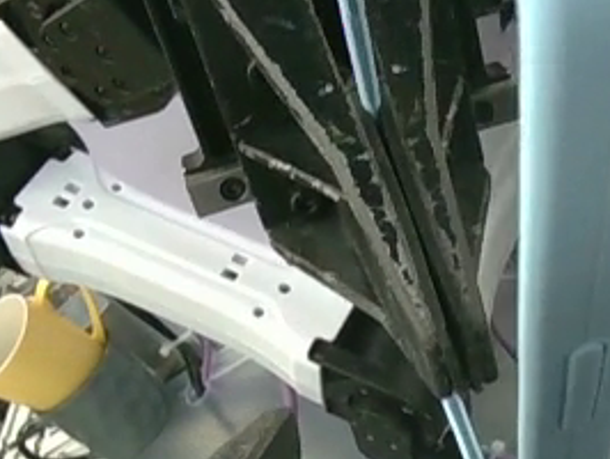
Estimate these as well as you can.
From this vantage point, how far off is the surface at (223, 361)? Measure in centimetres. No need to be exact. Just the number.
83

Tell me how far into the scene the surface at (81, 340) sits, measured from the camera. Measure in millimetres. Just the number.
770

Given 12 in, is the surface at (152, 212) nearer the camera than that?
no

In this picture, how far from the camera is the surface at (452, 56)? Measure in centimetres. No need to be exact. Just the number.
16

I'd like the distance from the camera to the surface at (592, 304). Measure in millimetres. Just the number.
71

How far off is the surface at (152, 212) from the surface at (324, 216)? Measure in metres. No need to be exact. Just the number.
0.32

